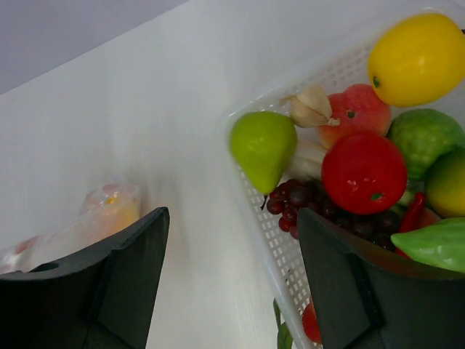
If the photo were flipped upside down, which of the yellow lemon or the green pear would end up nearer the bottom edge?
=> The yellow lemon.
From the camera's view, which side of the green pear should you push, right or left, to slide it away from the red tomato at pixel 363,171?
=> Right.
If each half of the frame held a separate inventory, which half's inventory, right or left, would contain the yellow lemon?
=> Right.
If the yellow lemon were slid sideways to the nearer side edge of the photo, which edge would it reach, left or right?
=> Right.
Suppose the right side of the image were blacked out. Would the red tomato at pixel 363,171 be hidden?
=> Yes.
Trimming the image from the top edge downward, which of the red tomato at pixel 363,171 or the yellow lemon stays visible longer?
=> The red tomato.
